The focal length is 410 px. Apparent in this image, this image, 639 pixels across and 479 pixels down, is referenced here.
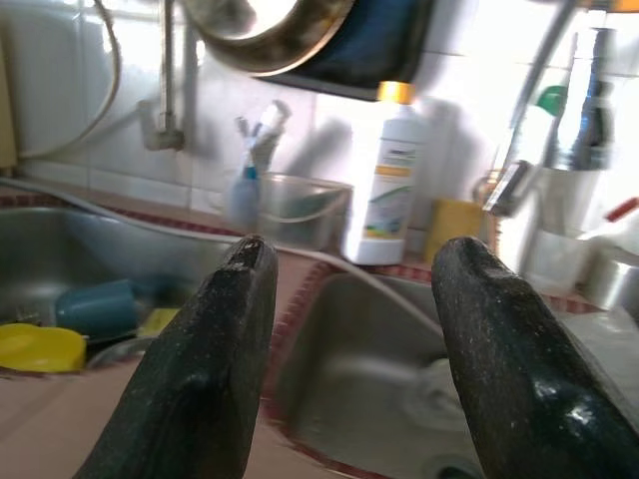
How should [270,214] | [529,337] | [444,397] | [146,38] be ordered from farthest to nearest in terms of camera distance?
[146,38] > [270,214] > [444,397] > [529,337]

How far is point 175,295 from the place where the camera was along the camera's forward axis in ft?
1.940

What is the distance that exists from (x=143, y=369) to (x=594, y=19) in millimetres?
418

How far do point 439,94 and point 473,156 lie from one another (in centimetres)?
9.3

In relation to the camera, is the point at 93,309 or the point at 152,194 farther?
the point at 152,194

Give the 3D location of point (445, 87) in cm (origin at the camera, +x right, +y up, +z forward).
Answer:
(16.7, 19.0, 52.3)

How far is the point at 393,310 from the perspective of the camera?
516 millimetres

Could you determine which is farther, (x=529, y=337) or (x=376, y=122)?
(x=376, y=122)

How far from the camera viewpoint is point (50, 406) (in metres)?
0.233

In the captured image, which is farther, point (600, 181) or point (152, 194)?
point (152, 194)

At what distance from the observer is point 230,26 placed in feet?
1.623

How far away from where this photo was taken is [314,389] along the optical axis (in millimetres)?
496

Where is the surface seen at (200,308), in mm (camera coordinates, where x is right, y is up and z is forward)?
(-20, -13, 68)

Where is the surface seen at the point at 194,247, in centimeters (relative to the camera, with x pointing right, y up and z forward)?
(-17.0, -2.0, 55.9)

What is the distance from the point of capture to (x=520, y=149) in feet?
1.601

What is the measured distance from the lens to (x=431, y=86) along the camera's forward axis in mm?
526

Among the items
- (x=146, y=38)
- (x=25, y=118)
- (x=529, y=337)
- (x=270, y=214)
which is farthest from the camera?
(x=25, y=118)

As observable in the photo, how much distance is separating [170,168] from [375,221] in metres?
0.348

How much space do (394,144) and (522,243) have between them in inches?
7.93

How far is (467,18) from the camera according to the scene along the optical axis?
1.645 ft

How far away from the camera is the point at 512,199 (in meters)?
0.467

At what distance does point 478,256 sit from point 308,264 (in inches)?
16.03

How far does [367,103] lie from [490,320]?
1.706ft
